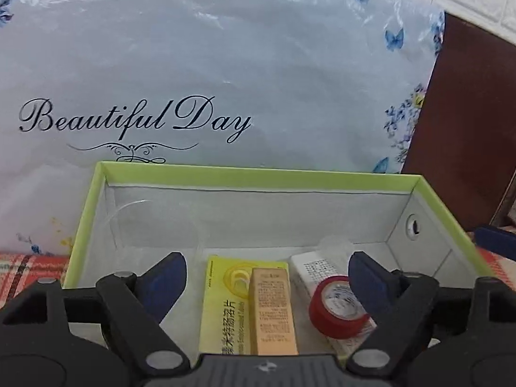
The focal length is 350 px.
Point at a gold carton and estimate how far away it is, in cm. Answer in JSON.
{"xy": [272, 310], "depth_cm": 20.7}
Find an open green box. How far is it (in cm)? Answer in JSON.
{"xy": [253, 178], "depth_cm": 27.0}
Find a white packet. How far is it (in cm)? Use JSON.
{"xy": [319, 270], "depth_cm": 28.2}
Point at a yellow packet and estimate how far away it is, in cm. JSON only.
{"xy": [225, 306], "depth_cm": 23.9}
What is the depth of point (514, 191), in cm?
42.8
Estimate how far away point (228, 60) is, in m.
0.226
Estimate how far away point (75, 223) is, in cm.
26.6
